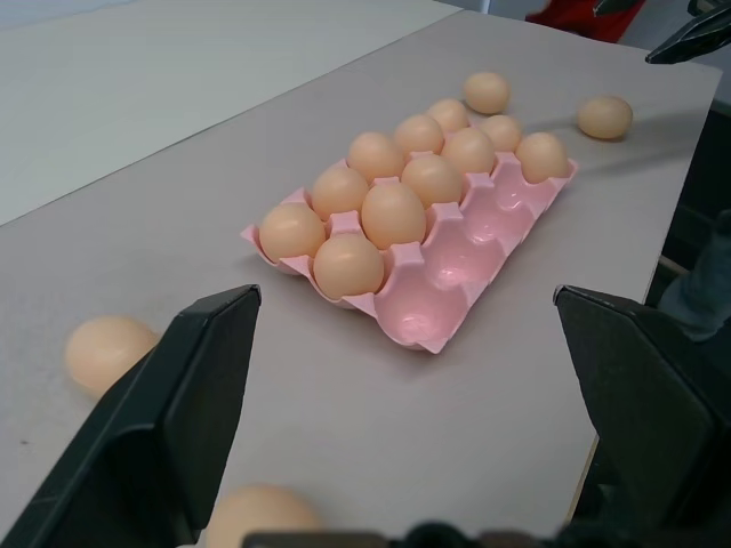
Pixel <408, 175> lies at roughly 287 millimetres from the camera.
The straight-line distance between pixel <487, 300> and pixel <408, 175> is 93 millimetres.
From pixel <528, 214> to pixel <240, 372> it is 231 millimetres.
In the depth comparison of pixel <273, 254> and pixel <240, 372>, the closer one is pixel <240, 372>.
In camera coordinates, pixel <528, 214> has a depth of 275 millimetres.
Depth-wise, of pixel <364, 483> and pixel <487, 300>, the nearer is pixel <364, 483>.
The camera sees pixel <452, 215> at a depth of 265 millimetres.
